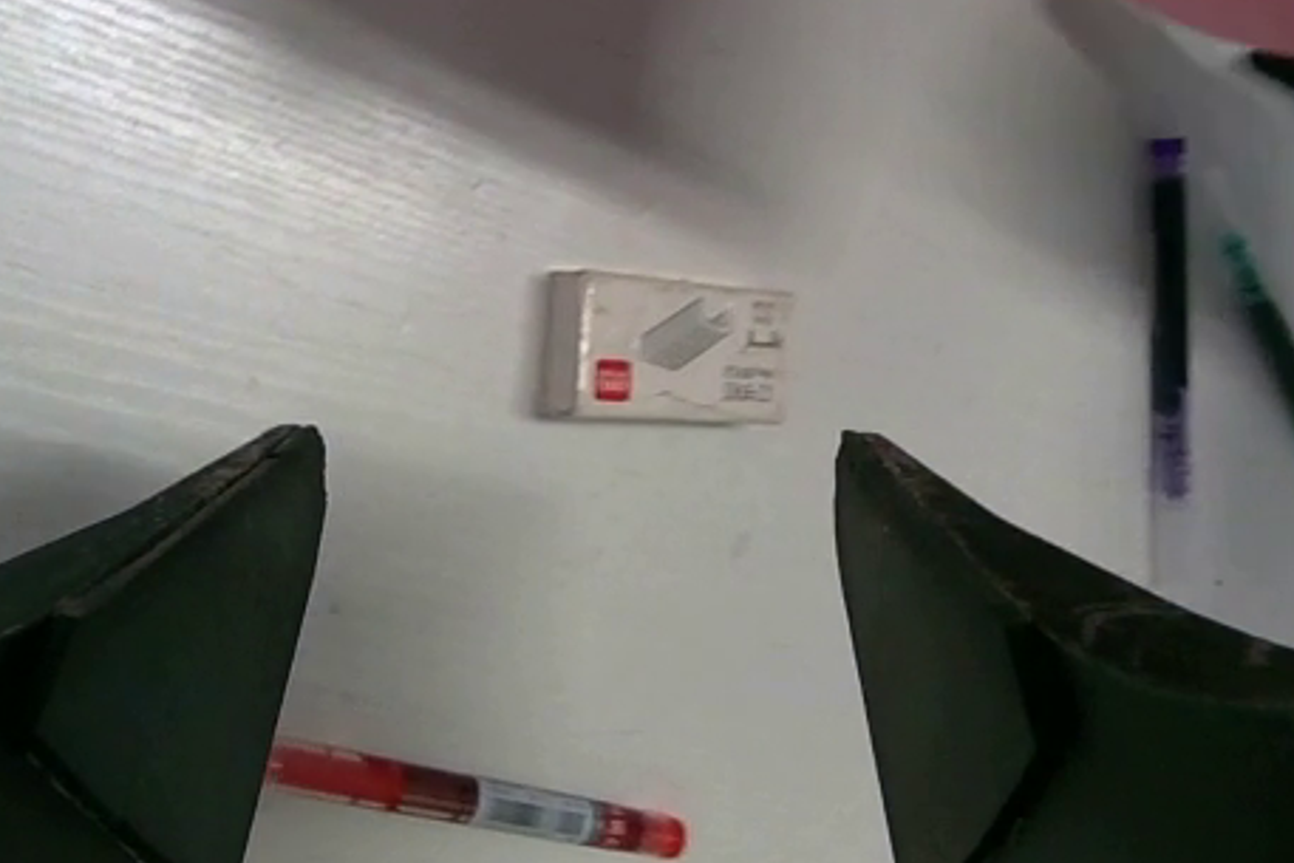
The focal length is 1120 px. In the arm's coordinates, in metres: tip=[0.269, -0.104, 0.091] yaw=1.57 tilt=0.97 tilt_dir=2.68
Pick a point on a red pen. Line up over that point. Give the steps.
Red pen: at (477, 804)
Where the gripper would land: (363, 396)
Offset right in the picture ≈ 0.023 m
Offset up in the picture ≈ -0.087 m
Picture right, in the arm's axes = (cos(yaw), sin(yaw)) = (cos(1.57), sin(1.57)) = (0.001, 1.000)
Picture up, in the arm's axes = (-sin(yaw), cos(yaw)) = (-1.000, 0.001)
Move = offset right · picture right + offset up · picture up = 0.023 · (0.001, 1.000) + (-0.087) · (-1.000, 0.001) = (0.087, 0.023) m
New position = tip + move = (0.269, -0.104) + (0.087, 0.023) = (0.356, -0.081) m
Distance to move = √(0.087² + 0.023²) = 0.090 m
Already lined up (within 0.02 m)? 0.090 ≥ 0.02, so no
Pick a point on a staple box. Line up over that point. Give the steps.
Staple box: at (669, 346)
Where the gripper would land: (363, 396)
Offset right in the picture ≈ 0.060 m
Offset up in the picture ≈ 0.009 m
Picture right, in the arm's axes = (cos(yaw), sin(yaw)) = (cos(1.57), sin(1.57)) = (0.001, 1.000)
Picture up, in the arm's axes = (-sin(yaw), cos(yaw)) = (-1.000, 0.001)
Move = offset right · picture right + offset up · picture up = 0.060 · (0.001, 1.000) + 0.009 · (-1.000, 0.001) = (-0.009, 0.060) m
New position = tip + move = (0.269, -0.104) + (-0.009, 0.060) = (0.260, -0.044) m
Distance to move = √((-0.009)² + 0.060²) = 0.061 m
Already lined up (within 0.02 m)? 0.061 ≥ 0.02, so no
